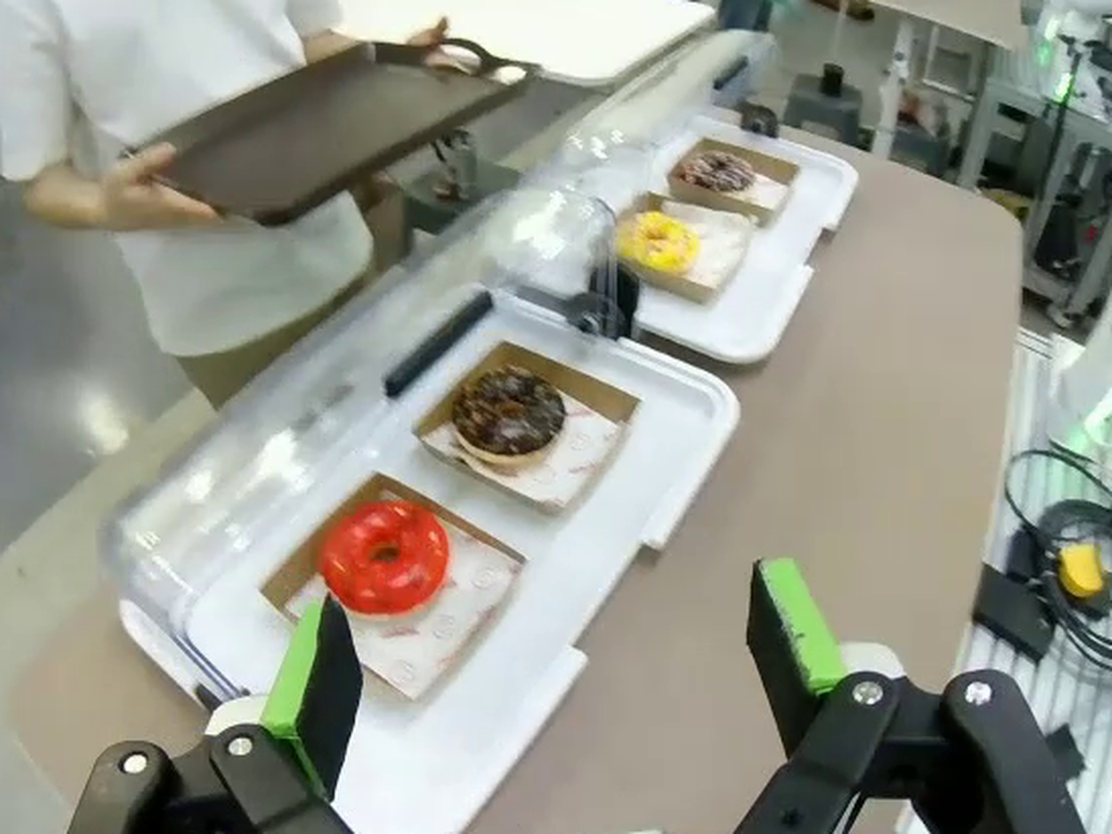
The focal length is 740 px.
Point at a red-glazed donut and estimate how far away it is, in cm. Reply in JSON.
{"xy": [384, 561], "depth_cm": 49.9}
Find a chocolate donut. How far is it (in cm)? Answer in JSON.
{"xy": [510, 414], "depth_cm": 59.3}
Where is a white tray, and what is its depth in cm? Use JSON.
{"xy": [433, 755], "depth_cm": 42.4}
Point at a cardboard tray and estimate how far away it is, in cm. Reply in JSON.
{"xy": [766, 165], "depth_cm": 87.8}
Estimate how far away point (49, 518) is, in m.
1.646
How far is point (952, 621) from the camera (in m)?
0.464
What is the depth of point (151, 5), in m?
0.626
